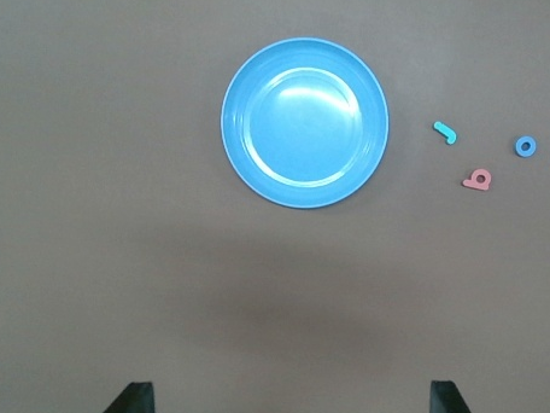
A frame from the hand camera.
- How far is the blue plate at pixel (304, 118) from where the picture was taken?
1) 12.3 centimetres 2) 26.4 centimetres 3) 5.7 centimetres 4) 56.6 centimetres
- 4
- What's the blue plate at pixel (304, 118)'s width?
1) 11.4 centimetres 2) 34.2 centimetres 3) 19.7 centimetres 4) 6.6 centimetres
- 3
